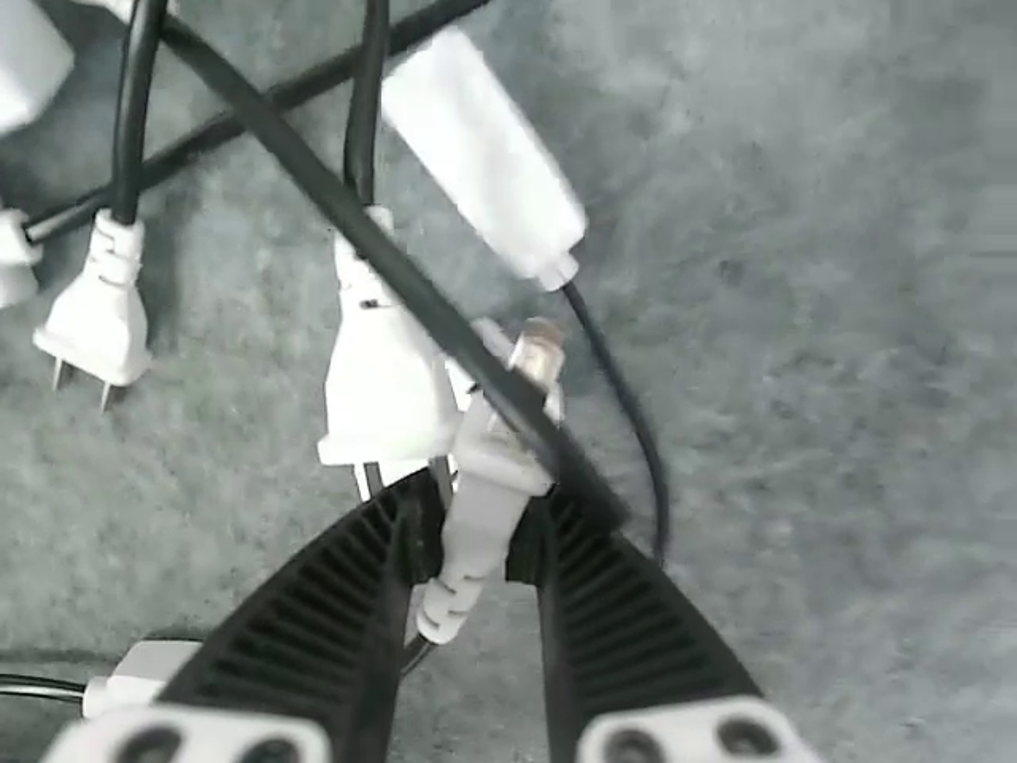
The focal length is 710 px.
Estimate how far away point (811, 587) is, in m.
0.211
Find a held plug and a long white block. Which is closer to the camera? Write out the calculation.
Held plug: at (490, 496), depth: about 11.7 cm
Long white block: at (479, 151), depth: about 14.5 cm
Depths: 11.7 < 14.5
Closer to the camera: held plug
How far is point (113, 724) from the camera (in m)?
0.071
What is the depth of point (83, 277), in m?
0.165
